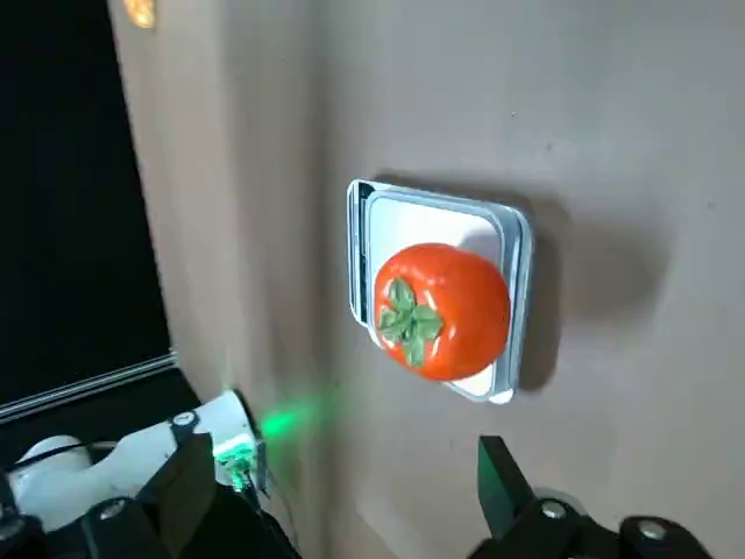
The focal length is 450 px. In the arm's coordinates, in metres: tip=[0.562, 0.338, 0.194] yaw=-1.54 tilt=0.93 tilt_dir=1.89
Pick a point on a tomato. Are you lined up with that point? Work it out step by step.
Tomato: at (462, 306)
Going straight down, the gripper lands at: (614, 305)
Offset right in the picture ≈ -0.040 m
Offset up in the picture ≈ 0.009 m
Picture right, in the arm's axes = (cos(yaw), sin(yaw)) = (cos(-1.54), sin(-1.54)) = (0.031, -1.000)
Picture up, in the arm's axes = (-sin(yaw), cos(yaw)) = (1.000, 0.031)
Move = offset right · picture right + offset up · picture up = -0.040 · (0.031, -1.000) + 0.009 · (1.000, 0.031) = (0.008, 0.040) m
Goal = tip + move = (0.562, 0.338) + (0.008, 0.040) = (0.570, 0.378) m
Distance to move = √(0.008² + 0.040²) = 0.041 m
Lined up (within 0.02 m)? 0.041 ≥ 0.02, so no
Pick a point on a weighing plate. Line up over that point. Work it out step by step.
Weighing plate: at (401, 225)
Going straight down, the gripper lands at: (614, 305)
Offset right in the picture ≈ -0.150 m
Offset up in the picture ≈ 0.027 m
Picture right, in the arm's axes = (cos(yaw), sin(yaw)) = (cos(-1.54), sin(-1.54)) = (0.031, -1.000)
Picture up, in the arm's axes = (-sin(yaw), cos(yaw)) = (1.000, 0.031)
Move = offset right · picture right + offset up · picture up = -0.150 · (0.031, -1.000) + 0.027 · (1.000, 0.031) = (0.022, 0.151) m
Goal = tip + move = (0.562, 0.338) + (0.022, 0.151) = (0.584, 0.489) m
Distance to move = √(0.022² + 0.151²) = 0.153 m
Lined up before moving (within 0.02 m)? 0.153 ≥ 0.02, so no
